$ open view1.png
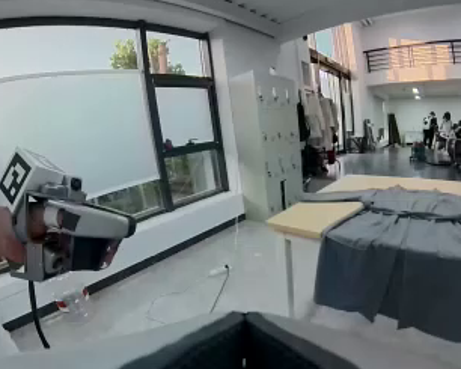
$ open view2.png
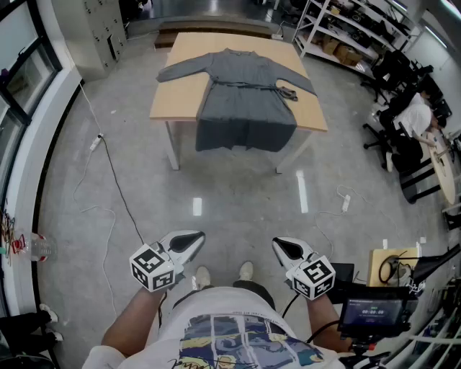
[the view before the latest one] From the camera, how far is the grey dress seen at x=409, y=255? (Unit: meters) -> 0.51
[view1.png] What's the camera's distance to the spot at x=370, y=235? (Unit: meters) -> 0.62
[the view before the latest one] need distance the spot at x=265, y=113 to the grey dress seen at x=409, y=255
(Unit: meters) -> 2.38
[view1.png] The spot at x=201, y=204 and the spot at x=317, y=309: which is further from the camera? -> spot at x=201, y=204
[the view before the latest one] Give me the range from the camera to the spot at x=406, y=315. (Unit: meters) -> 0.51
